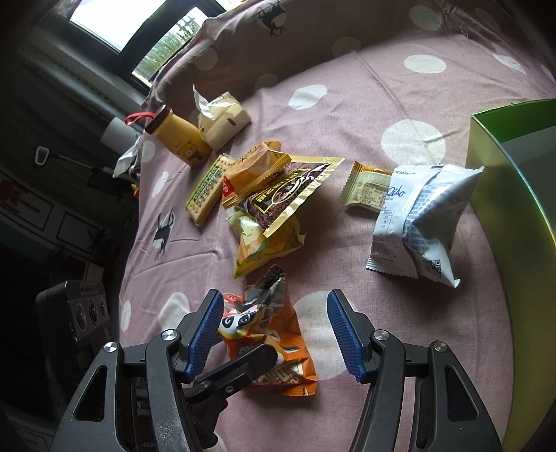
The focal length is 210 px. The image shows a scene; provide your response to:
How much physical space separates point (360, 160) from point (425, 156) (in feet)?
0.217

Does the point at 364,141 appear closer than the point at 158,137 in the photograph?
Yes

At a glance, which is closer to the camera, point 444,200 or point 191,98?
point 444,200

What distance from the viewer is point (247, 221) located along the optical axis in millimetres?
209

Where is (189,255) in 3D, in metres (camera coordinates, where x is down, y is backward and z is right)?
(0.025, -0.285, -0.123)

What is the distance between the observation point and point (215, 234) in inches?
10.50

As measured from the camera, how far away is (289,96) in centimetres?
30.4

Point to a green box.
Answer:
(511,138)

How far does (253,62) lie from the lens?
14.39 inches

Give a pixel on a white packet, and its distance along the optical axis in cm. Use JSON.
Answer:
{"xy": [420, 222], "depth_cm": 9.4}

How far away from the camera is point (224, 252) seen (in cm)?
24.6

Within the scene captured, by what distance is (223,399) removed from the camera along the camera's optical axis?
8.8 cm

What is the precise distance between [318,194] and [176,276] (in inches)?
8.87

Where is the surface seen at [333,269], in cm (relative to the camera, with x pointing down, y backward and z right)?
(2.5, -16.4, 4.6)

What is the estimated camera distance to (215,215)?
0.935 ft

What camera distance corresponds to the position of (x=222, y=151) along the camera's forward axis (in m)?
0.351

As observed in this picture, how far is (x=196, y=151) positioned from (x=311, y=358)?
380mm

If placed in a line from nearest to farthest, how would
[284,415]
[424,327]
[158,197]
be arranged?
1. [424,327]
2. [284,415]
3. [158,197]

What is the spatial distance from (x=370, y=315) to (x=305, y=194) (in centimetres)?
10.4
